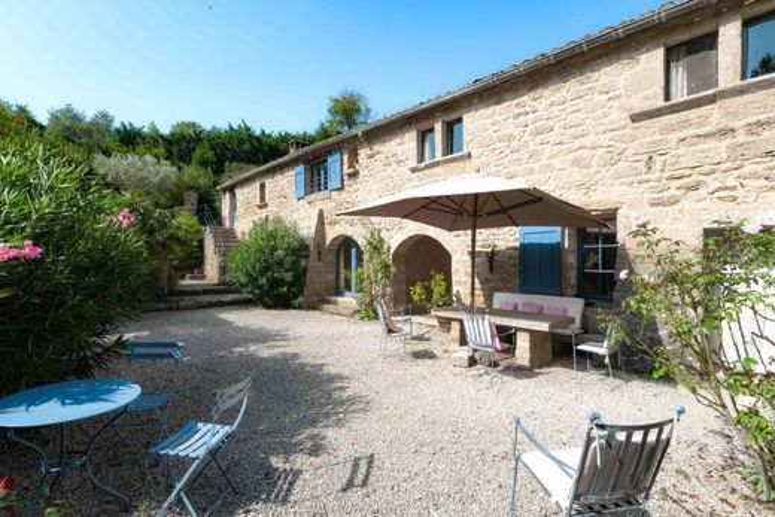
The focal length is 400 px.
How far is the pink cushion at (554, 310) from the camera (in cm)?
618.8
